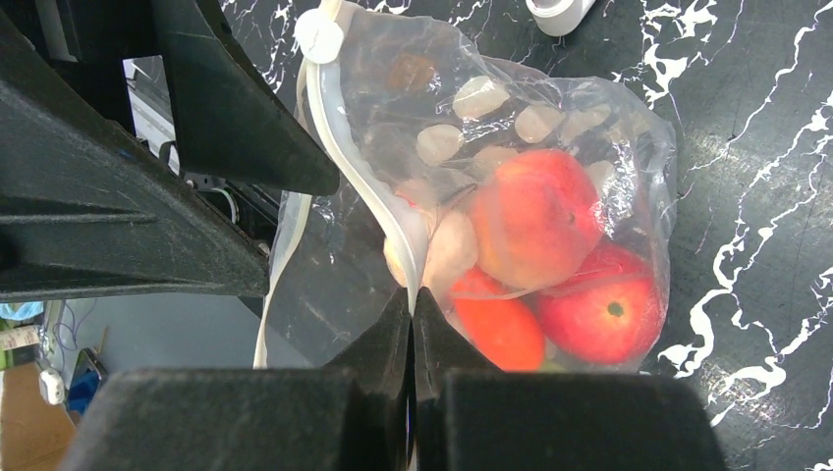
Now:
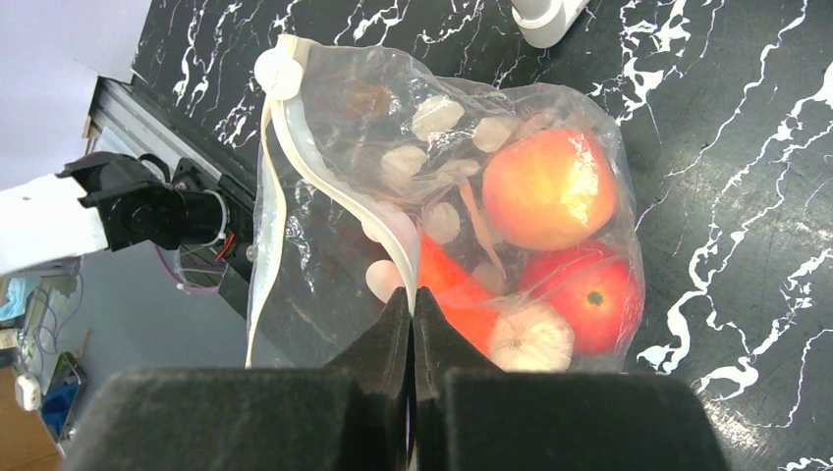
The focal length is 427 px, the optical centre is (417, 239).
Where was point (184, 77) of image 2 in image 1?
hidden
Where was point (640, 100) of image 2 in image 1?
[662, 90]
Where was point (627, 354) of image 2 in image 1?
[647, 356]
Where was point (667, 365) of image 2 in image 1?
[689, 364]
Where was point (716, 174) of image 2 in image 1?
[743, 167]
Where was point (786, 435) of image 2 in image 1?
[814, 436]
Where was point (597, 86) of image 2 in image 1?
[616, 76]
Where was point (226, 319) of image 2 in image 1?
[241, 317]
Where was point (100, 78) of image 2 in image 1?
hidden
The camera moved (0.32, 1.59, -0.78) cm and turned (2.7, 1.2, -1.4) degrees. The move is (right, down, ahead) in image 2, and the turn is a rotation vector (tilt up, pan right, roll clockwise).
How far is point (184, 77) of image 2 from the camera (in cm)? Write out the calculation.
Match in image 1: hidden, so can't triangulate
Estimated depth: about 54.3 cm
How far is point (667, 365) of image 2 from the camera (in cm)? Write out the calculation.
Match in image 1: (689, 364)
Lens distortion: small
Corrected for the turn = (689, 364) rotated by (-2.7, -1.2, 1.4) degrees = (677, 391)
Disparity in y = 391 - 365 = 26 px
Pixels from centre = 391 - 239 = 152 px
Depth = (focal length * move down - pixels from centre * move ahead) / disparity = (427 * 1.59 - 152 * (-0.78)) / 26 = (678.93 - (-118.56)) / 26 = 797.49 / 26 = 30.7 cm
